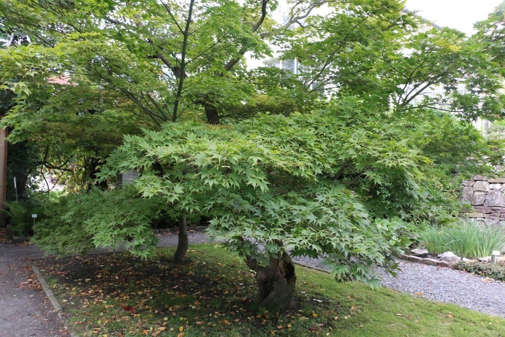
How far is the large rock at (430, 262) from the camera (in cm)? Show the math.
Edge pixels: (420, 261), (438, 265)
True size ~ 33.7 cm
Apparent size = sqrt((438 - 420)**2 + (265 - 261)**2) = 18 px
Focal length ~ 360 px
Distance = focal length * true size / apparent size = 360 * 33.7 / 18 = 674.0 cm
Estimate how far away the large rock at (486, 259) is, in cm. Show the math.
Edge pixels: (477, 260), (492, 258)
True size ~ 26.8 cm
Apparent size = sqrt((492 - 477)**2 + (260 - 258)**2) = 15 px
Distance = focal length * true size / apparent size = 360 * 26.8 / 15 = 643.2 cm
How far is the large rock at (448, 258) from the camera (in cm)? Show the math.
Edge pixels: (443, 252), (455, 263)
True size ~ 29.6 cm
Apparent size = sqrt((455 - 443)**2 + (263 - 252)**2) = 16 px
Distance = focal length * true size / apparent size = 360 * 29.6 / 16 = 666.0 cm
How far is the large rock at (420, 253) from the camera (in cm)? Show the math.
Edge pixels: (410, 252), (427, 253)
True size ~ 33.6 cm
Apparent size = sqrt((427 - 410)**2 + (253 - 252)**2) = 17 px
Distance = focal length * true size / apparent size = 360 * 33.6 / 17 = 711.5 cm
